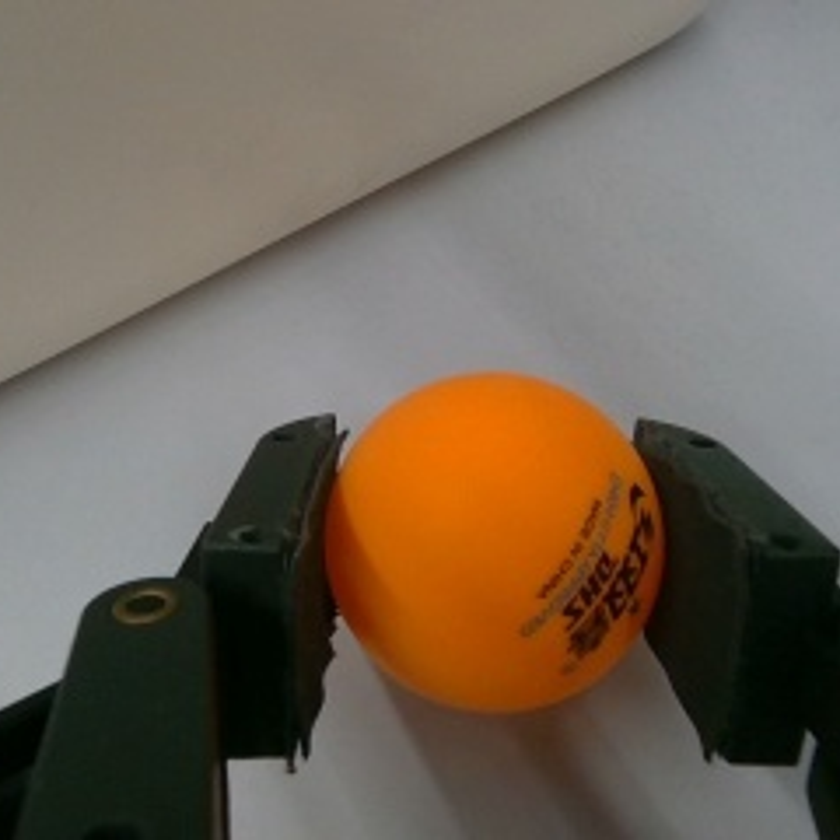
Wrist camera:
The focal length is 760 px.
Give me the width of the orange ball located at (495, 516), please. [millimeters] Leave out the unit.
33
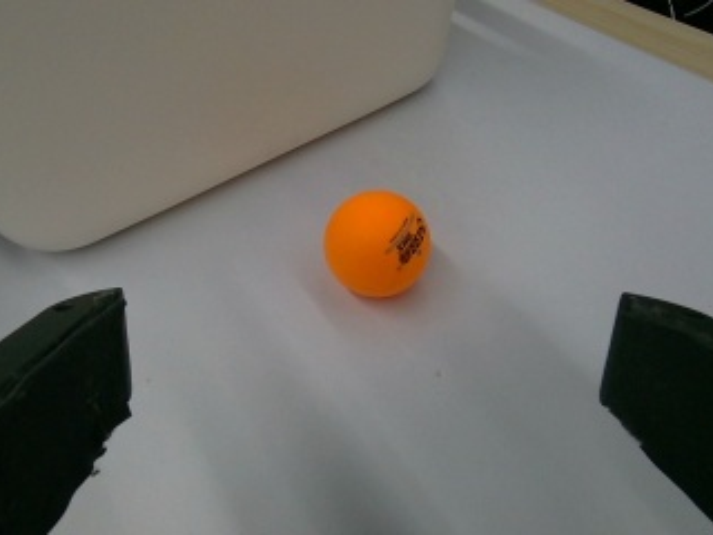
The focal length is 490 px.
Give me the width of the ball located at (377, 239), please. [millimeters] Leave out the unit.
39
